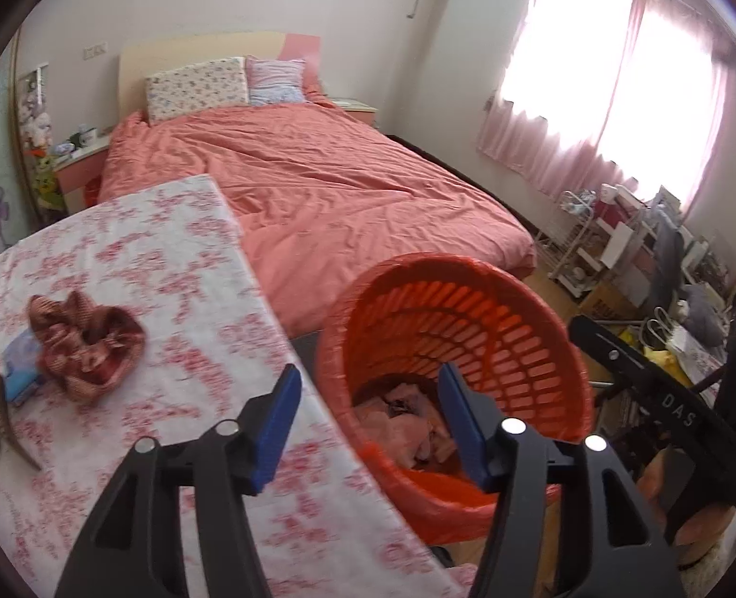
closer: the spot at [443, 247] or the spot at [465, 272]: the spot at [465, 272]
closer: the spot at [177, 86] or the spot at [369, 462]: the spot at [369, 462]
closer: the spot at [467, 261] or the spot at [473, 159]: the spot at [467, 261]
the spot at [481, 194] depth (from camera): 112.5 centimeters
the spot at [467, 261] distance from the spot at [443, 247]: 47.2 centimeters
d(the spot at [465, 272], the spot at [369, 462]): 23.8 centimeters
